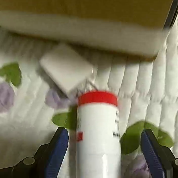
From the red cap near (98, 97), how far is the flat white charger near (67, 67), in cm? They're about 5 centimetres apart.
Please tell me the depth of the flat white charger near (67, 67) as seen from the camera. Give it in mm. Around 157 millimetres.
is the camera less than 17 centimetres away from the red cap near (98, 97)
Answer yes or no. Yes.
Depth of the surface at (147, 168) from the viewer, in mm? Around 111 millimetres.
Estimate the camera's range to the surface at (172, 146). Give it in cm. It's about 11 centimetres away.
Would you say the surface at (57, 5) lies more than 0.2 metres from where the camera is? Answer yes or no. No.
